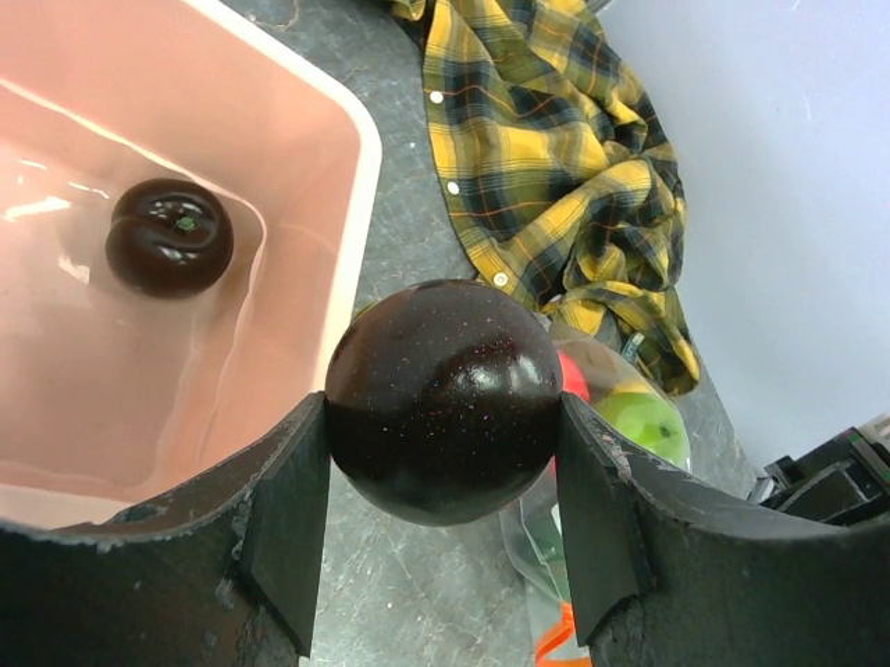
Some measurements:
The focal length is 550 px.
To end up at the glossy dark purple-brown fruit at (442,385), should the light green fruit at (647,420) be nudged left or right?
left
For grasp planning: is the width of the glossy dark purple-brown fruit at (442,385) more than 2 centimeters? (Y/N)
Y
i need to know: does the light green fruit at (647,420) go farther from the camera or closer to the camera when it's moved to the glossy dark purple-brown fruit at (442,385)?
closer
